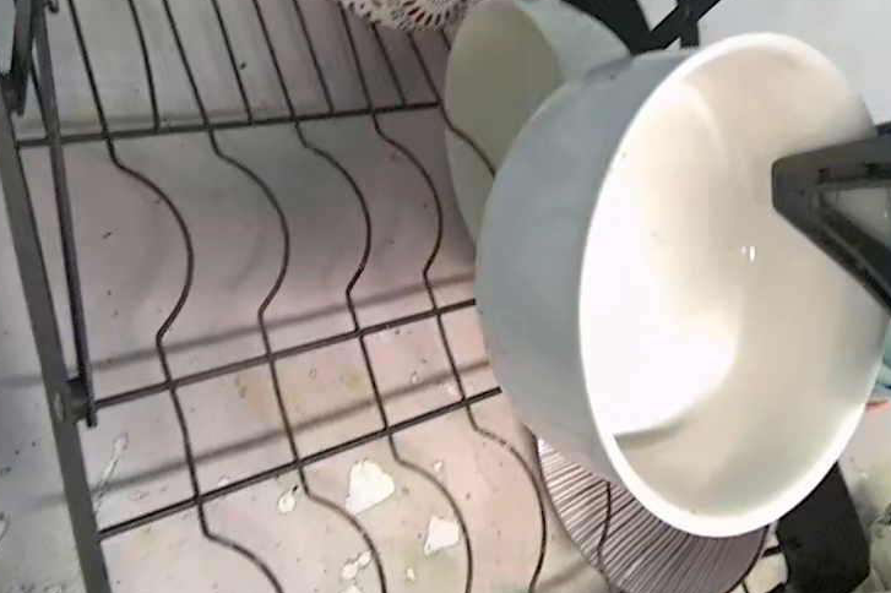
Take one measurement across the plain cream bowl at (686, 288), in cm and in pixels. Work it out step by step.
True size ≈ 10.4 cm
Opposite edges: (661, 52), (699, 536)
Apparent size = √((699 - 661)² + (536 - 52)²) = 485 px
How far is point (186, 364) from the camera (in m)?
0.306
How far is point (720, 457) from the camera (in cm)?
22.1
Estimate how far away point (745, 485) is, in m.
0.209
